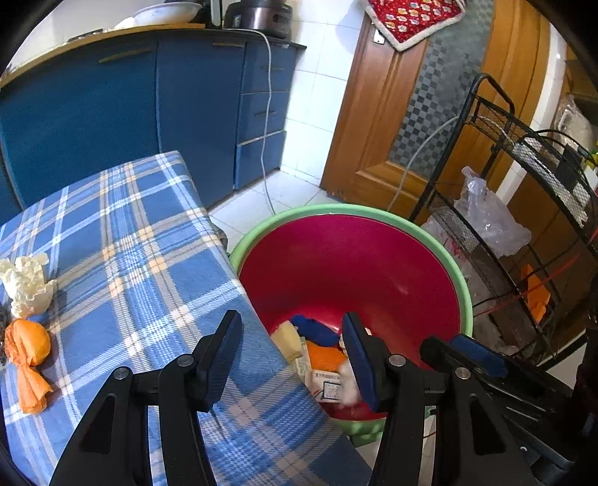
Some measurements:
**Estimate the distance between the camera and the spot at (231, 394).
[A] 10.4 centimetres
[B] 21.1 centimetres**
[A]

**The spot at (191, 242) or the spot at (388, 319): which one is nearer the camera?
[A] the spot at (388, 319)
[B] the spot at (191, 242)**
[B]

**Is the separation between the spot at (225, 217) and the camera under 200 centimetres?
[A] No
[B] Yes**
[B]

**What is the distance between the spot at (191, 242) and the spot at (231, 394), measured point to point?
[A] 11.7 centimetres
[B] 49.4 centimetres
[C] 5.7 centimetres
[D] 24.0 centimetres**
[A]

